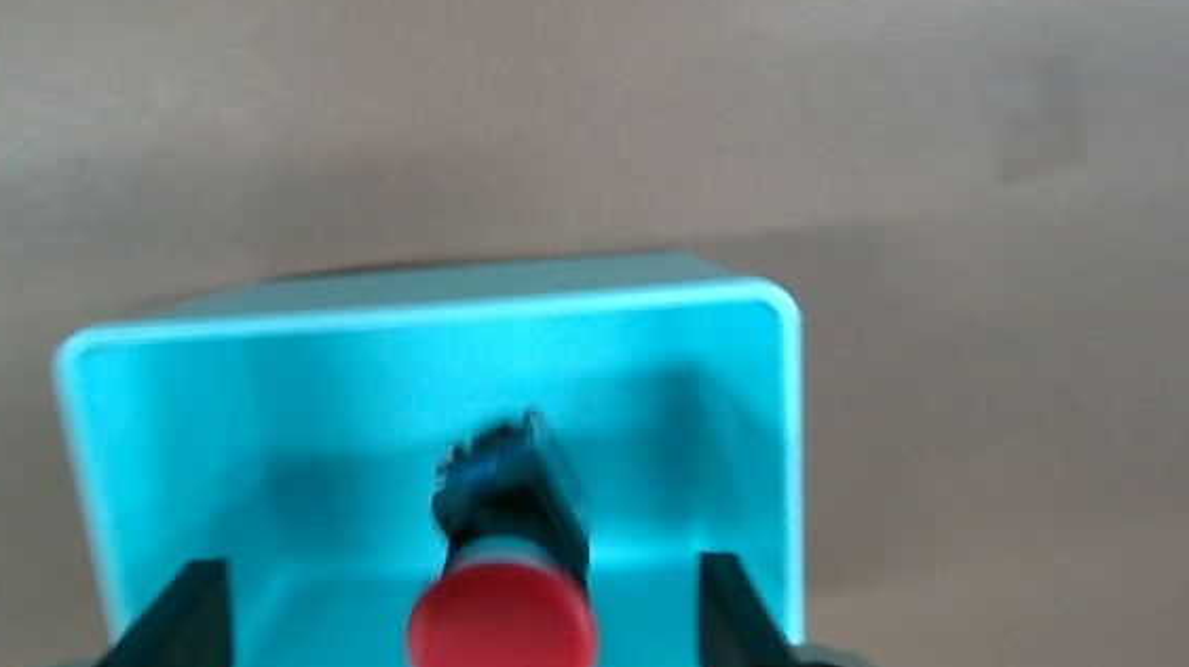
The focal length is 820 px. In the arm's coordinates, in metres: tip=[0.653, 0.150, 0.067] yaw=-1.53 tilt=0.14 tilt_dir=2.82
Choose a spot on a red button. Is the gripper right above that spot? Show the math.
Red button: pixel (499, 642)
Where the gripper would land: (468, 578)
Offset right in the picture ≈ 0.007 m
Offset up in the picture ≈ -0.010 m
Picture right, in the arm's axes = (cos(yaw), sin(yaw)) = (cos(-1.53), sin(-1.53)) = (0.041, -0.999)
Picture up, in the arm's axes = (-sin(yaw), cos(yaw)) = (0.999, 0.041)
Move = offset right × picture right + offset up × picture up = 0.007 × (0.041, -0.999) + (-0.010) × (0.999, 0.041) = (-0.010, -0.007) m
New position = tip + move = (0.653, 0.150) + (-0.010, -0.007) = (0.643, 0.143) m
Distance to move = √((-0.010)² + (-0.007)²) = 0.012 m
Lined up (within 0.02 m)? 0.012 < 0.02, so yes
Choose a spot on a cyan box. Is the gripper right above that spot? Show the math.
Cyan box: pixel (765, 452)
Where the gripper would land: (468, 578)
Offset right in the picture ≈ 0.063 m
Offset up in the picture ≈ 0.018 m
Picture right, in the arm's axes = (cos(yaw), sin(yaw)) = (cos(-1.53), sin(-1.53)) = (0.041, -0.999)
Picture up, in the arm's axes = (-sin(yaw), cos(yaw)) = (0.999, 0.041)
Move = offset right × picture right + offset up × picture up = 0.063 × (0.041, -0.999) + 0.018 × (0.999, 0.041) = (0.021, -0.062) m
New position = tip + move = (0.653, 0.150) + (0.021, -0.062) = (0.674, 0.088) m
Distance to move = √(0.021² + (-0.062)²) = 0.065 m
Lined up (within 0.02 m)? 0.065 ≥ 0.02, so no
